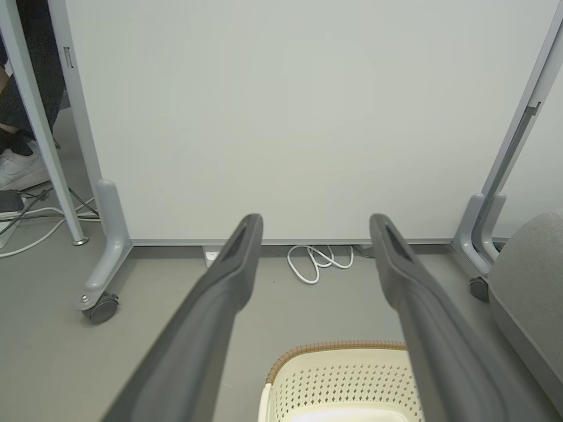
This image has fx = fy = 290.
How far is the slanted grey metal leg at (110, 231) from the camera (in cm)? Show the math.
Actual size ≈ 23.4 cm
Edges: (98, 301), (117, 192)
Apparent size = √((117 - 98)² + (301 - 192)²) = 111 px
Distance = focal length × actual size / apparent size = 290 × 23.4 / 111 = 61.1 cm
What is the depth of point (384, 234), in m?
0.085
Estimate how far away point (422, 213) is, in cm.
79.9
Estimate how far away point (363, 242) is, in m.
0.819
